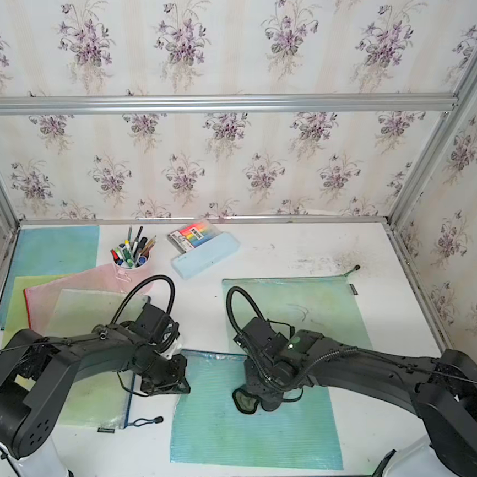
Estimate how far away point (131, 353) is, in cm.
67.8
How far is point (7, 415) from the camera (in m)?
0.464
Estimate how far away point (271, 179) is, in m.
1.196
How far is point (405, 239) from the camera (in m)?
1.247
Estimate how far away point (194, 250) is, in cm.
113.8
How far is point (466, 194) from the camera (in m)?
0.985
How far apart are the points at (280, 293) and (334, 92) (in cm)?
52.1
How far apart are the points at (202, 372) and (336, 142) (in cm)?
70.4
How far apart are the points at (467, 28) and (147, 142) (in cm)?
77.3
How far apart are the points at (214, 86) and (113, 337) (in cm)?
65.2
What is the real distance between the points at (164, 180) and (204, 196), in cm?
12.8
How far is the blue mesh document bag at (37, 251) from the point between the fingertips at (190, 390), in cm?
60.5
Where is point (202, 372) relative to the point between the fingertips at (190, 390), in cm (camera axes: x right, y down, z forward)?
2.7, -3.3, 2.5
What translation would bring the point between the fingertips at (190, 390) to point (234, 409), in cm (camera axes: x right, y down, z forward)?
9.7, 3.4, -2.1
